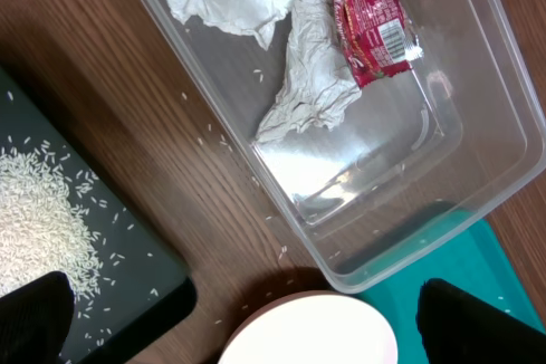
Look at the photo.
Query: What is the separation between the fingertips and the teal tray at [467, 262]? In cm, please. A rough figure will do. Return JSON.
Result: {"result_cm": 37}
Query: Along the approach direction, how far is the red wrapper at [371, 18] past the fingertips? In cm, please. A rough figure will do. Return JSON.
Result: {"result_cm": 23}
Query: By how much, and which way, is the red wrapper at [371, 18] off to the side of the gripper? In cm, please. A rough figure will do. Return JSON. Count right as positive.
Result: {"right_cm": 10}
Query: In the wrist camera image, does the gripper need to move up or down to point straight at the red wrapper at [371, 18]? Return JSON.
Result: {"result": "up"}
